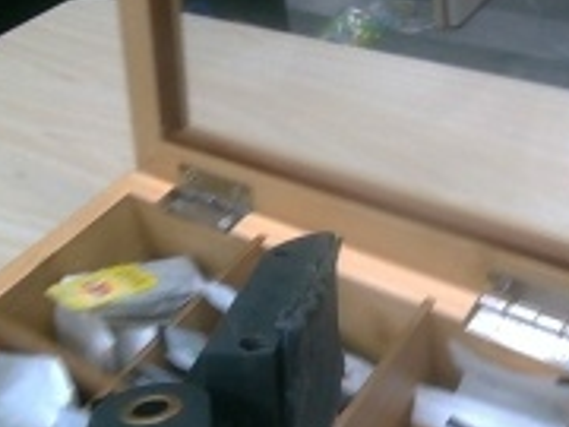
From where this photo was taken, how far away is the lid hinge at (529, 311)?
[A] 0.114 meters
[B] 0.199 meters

[B] 0.199 meters

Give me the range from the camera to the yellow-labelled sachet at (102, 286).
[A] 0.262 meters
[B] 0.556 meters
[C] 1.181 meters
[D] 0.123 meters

[A] 0.262 meters

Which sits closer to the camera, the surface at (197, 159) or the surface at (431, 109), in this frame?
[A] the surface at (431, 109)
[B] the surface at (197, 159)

[B] the surface at (197, 159)

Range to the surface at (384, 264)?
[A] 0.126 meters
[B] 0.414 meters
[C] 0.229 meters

[C] 0.229 meters

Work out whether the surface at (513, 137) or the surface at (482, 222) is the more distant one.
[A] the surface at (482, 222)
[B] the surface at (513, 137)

[B] the surface at (513, 137)

